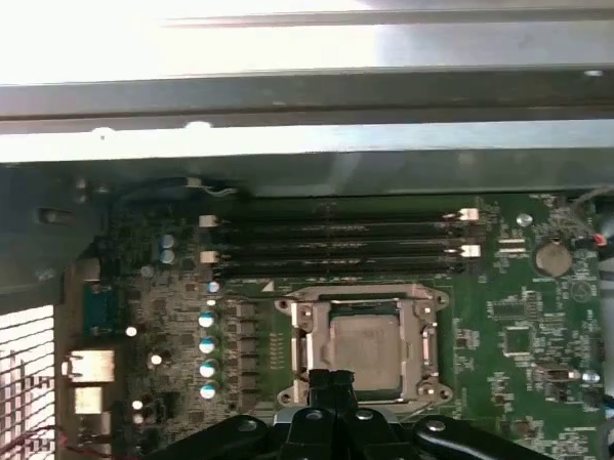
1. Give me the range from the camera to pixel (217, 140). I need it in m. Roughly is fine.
0.10m
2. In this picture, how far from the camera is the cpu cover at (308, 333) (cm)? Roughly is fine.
24cm
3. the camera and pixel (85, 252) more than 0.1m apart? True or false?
True
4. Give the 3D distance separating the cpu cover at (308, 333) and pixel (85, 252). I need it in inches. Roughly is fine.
5in
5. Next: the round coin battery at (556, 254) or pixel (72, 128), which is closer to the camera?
Pixel (72, 128)
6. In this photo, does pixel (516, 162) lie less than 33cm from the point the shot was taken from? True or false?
True
